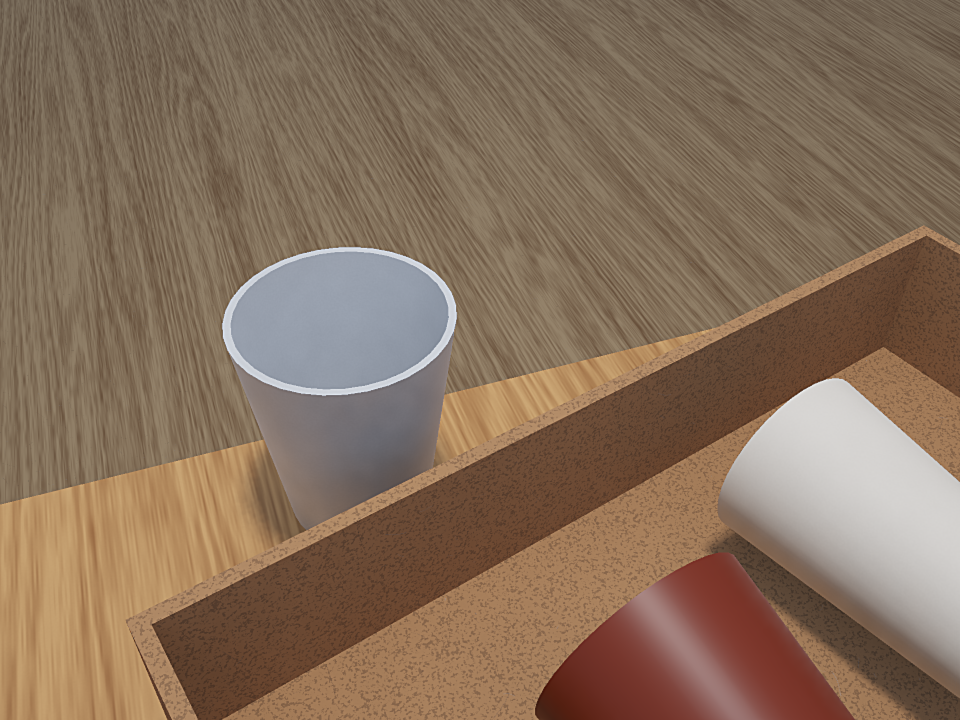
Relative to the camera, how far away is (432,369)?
356 mm

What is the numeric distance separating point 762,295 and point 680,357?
4.862ft

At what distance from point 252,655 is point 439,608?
0.265 feet

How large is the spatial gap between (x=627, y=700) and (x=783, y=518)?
0.142 metres

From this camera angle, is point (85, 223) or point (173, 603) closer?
point (173, 603)

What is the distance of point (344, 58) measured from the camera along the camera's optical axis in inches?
100.27

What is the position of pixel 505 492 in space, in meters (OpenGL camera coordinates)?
(0.010, -0.052, -0.378)

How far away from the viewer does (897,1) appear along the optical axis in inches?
113.19

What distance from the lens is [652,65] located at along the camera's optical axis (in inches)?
99.76

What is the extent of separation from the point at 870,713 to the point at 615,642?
163 mm

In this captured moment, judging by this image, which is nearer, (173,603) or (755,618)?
(755,618)

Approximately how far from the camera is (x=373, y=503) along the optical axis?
1.113 ft

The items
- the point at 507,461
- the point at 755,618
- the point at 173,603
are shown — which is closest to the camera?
the point at 755,618

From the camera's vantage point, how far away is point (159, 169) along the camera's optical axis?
2.120 m

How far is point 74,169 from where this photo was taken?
83.34 inches

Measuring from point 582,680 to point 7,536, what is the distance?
285mm

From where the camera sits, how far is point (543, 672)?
14.58 inches

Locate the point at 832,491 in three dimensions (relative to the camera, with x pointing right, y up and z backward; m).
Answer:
(0.130, -0.048, -0.354)

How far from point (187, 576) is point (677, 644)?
0.234 meters

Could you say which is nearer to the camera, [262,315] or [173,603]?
[173,603]

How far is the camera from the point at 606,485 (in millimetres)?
423

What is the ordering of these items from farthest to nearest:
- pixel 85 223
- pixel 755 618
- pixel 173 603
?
1. pixel 85 223
2. pixel 173 603
3. pixel 755 618

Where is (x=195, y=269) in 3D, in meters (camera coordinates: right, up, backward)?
(-0.547, 0.174, -1.849)
